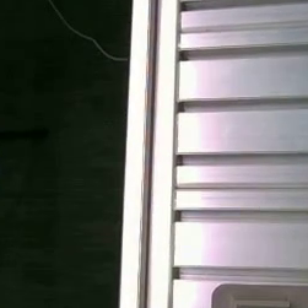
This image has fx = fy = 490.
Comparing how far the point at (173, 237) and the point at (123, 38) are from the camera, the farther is the point at (123, 38).
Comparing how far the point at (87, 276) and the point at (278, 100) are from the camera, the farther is the point at (87, 276).
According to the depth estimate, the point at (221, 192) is 13.0 inches from the camera.
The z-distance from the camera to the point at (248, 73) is 13.5 inches.
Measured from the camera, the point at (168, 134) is 13.4 inches away.
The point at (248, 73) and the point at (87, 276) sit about 34.8 inches from each other.
